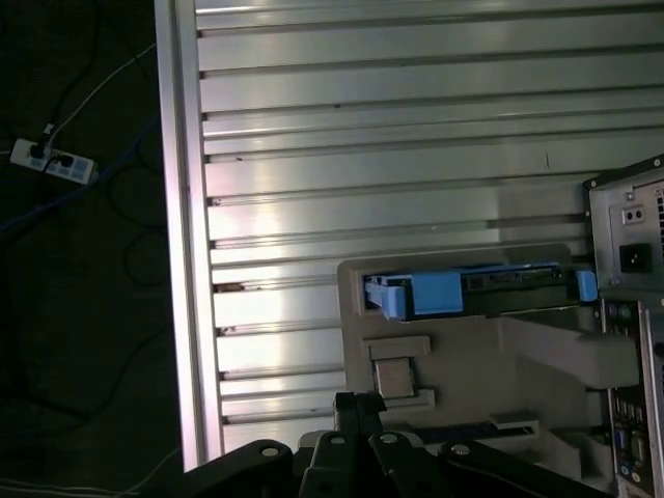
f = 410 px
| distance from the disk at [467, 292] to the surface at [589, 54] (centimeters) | 33.0 |
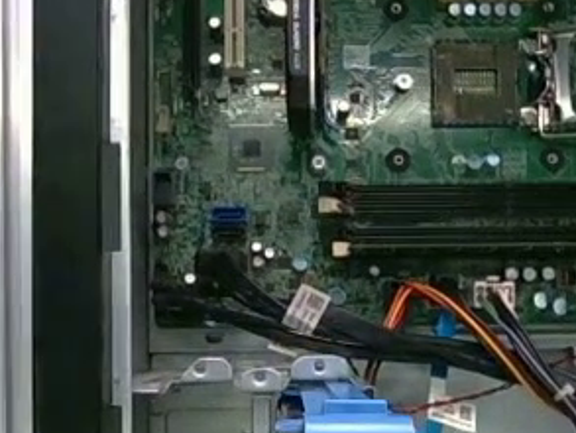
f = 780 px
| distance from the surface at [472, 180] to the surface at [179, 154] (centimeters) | 14.3 |
